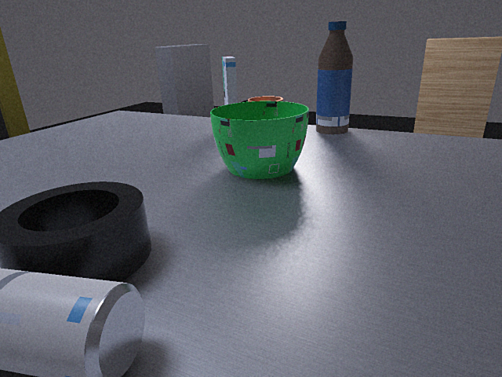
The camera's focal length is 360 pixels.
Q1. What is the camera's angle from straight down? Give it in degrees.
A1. 67

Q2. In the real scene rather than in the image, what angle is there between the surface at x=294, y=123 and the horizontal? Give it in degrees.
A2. 88

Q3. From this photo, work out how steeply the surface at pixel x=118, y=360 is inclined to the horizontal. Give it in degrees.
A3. 90

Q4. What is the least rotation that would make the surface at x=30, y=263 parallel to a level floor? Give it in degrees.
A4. 90

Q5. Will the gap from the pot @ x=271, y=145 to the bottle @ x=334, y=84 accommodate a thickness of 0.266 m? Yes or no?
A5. no

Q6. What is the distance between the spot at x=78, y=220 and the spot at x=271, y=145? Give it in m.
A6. 0.225

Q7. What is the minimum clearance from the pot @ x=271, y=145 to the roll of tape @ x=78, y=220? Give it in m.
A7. 0.147

